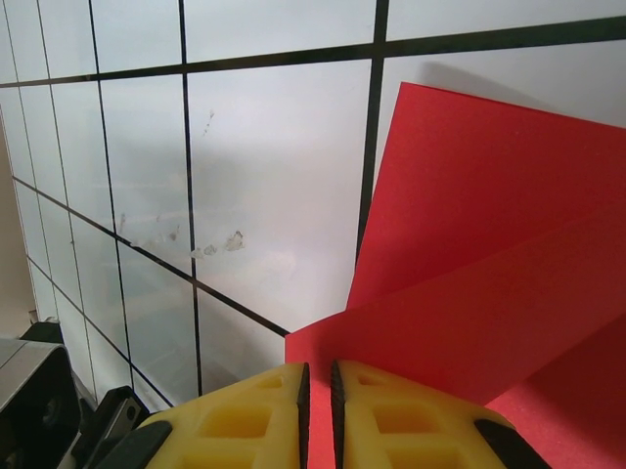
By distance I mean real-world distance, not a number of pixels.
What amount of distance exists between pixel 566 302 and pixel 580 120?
35mm

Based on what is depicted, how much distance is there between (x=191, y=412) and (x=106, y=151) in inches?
8.93

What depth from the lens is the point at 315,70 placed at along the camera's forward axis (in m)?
0.118

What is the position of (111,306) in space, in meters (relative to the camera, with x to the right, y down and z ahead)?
(-0.154, 0.052, 0.294)

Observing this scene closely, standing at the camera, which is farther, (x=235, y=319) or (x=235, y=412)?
(x=235, y=319)

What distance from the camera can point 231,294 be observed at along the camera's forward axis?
174 mm

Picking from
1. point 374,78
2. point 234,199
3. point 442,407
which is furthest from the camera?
point 234,199

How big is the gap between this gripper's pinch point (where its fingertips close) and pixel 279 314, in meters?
0.062

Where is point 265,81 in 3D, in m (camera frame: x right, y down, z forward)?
(-0.016, -0.054, 0.133)

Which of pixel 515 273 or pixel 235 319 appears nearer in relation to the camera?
pixel 515 273

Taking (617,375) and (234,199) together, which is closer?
(617,375)

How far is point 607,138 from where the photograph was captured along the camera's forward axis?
70 millimetres

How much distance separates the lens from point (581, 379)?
78mm

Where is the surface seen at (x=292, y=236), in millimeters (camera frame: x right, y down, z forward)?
(-7, -1, 139)

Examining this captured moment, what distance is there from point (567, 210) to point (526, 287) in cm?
2.0

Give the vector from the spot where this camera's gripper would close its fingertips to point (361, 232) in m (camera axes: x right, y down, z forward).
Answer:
(0.013, -0.036, 0.024)

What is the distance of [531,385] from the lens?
0.085 meters

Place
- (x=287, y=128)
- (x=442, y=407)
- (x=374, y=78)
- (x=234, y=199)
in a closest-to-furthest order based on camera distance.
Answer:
(x=442, y=407) < (x=374, y=78) < (x=287, y=128) < (x=234, y=199)

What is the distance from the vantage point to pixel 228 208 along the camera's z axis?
163mm

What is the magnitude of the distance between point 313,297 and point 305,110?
63 mm

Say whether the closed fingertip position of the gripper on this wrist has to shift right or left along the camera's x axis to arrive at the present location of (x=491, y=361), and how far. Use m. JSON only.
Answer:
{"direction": "right", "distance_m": 0.032}

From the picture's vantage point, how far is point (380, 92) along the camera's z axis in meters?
0.104

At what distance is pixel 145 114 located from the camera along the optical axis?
0.199 meters

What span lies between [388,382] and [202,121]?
5.22 inches

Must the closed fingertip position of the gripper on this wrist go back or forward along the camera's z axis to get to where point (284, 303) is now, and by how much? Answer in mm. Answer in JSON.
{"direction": "forward", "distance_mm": 56}

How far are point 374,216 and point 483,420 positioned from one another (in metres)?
0.061

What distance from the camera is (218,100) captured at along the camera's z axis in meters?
0.153
